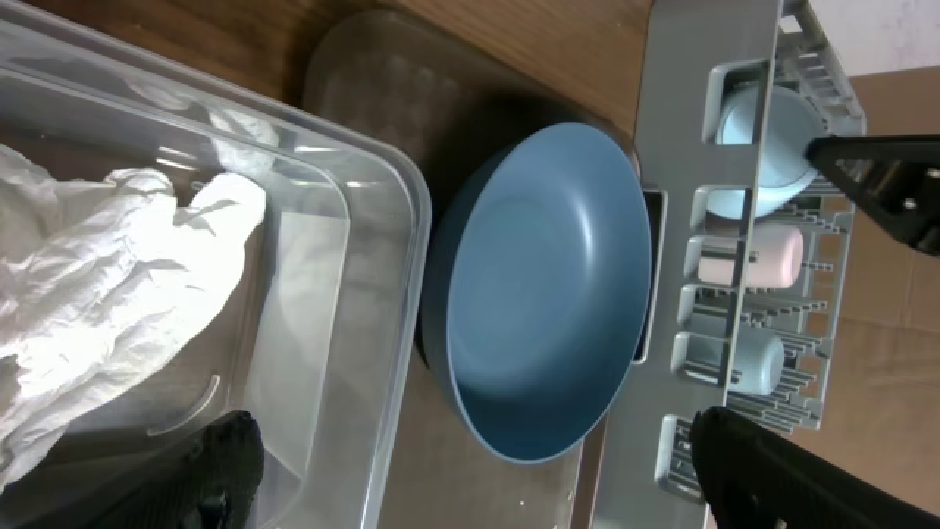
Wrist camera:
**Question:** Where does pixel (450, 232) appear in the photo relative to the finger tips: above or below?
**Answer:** Above.

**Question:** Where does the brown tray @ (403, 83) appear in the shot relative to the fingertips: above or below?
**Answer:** Above.

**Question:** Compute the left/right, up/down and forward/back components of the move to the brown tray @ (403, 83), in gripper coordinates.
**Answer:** Left 3.5 cm / up 4.9 cm / forward 18.9 cm.

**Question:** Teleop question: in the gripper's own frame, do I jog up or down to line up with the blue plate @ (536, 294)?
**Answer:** Down.

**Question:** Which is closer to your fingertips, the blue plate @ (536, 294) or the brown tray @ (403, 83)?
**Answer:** The brown tray.

